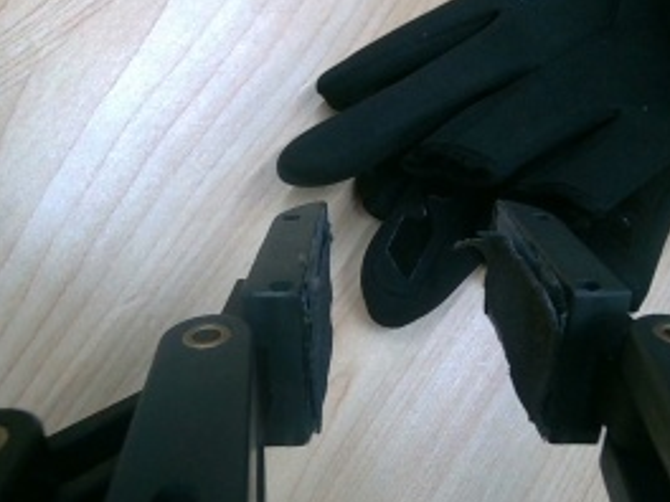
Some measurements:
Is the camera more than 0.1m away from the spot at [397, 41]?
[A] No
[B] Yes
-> B
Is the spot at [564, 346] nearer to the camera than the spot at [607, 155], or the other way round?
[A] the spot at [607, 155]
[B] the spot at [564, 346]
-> B
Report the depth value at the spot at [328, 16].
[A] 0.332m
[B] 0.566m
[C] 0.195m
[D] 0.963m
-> C
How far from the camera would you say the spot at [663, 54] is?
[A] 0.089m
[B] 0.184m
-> B
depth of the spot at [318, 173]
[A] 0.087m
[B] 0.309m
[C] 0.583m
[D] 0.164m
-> D
